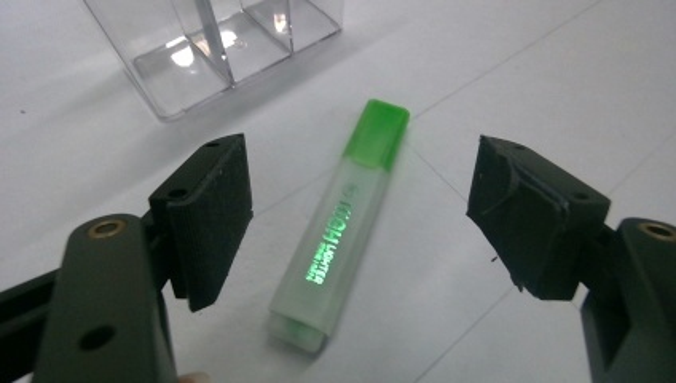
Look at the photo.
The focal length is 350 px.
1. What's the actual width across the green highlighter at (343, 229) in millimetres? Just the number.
25
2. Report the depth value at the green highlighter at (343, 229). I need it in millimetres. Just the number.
143
